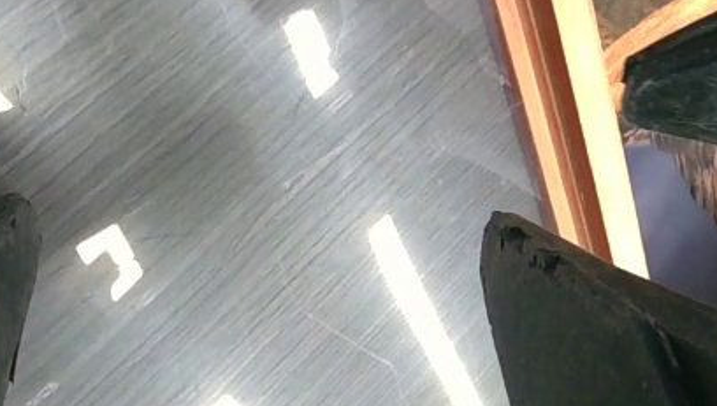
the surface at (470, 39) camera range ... 210 millimetres.
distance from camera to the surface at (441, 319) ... 238 millimetres.
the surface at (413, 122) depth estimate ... 206 millimetres.
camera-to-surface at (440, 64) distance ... 206 millimetres.
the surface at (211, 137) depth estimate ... 170 millimetres.
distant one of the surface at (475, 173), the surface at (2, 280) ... The surface at (475, 173).
